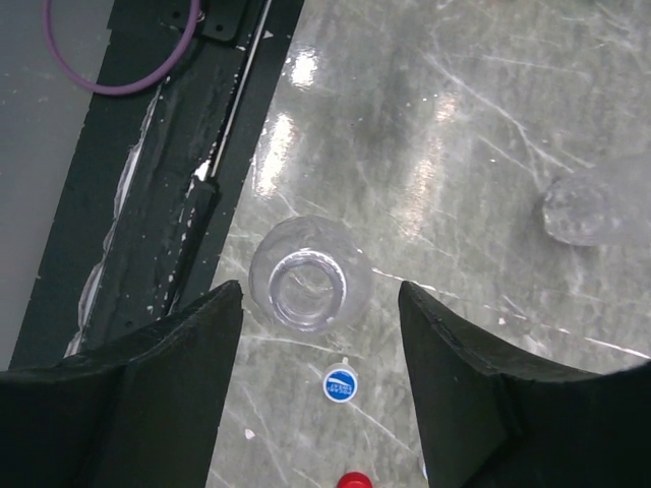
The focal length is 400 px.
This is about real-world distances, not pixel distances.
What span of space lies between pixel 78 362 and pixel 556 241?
372 mm

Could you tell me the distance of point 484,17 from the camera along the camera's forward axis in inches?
14.01

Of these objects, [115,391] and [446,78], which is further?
[446,78]

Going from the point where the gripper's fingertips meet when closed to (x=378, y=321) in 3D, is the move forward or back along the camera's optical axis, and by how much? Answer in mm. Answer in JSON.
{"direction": "forward", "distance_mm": 203}

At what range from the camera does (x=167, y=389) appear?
0.285 feet

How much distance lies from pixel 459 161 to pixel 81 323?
14.31 inches

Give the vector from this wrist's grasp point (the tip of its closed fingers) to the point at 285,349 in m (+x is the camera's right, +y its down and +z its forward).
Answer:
(-0.037, 0.076, 0.203)

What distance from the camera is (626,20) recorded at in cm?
35.5

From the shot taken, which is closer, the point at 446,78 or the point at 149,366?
the point at 149,366

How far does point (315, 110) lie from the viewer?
1.167 ft

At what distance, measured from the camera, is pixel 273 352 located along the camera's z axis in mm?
352

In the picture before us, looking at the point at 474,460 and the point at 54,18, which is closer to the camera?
the point at 474,460

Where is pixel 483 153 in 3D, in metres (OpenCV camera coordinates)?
(0.134, -0.079, 0.354)

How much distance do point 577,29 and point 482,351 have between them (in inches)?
15.52

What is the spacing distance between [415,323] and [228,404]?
0.285m

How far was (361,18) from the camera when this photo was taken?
357 mm

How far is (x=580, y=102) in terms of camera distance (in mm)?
354

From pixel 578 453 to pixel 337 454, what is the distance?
34.7cm

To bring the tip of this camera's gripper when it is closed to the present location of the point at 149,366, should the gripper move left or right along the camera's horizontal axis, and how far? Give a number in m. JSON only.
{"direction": "left", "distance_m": 0.031}

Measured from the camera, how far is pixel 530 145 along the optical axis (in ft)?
1.161

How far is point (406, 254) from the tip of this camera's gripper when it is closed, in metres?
0.216

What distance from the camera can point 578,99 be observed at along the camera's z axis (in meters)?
0.354

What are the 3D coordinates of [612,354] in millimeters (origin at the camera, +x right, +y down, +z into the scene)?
(248, 100, 351)

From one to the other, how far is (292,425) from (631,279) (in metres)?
0.327

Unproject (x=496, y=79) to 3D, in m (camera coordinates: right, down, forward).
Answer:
(0.146, -0.145, 0.355)
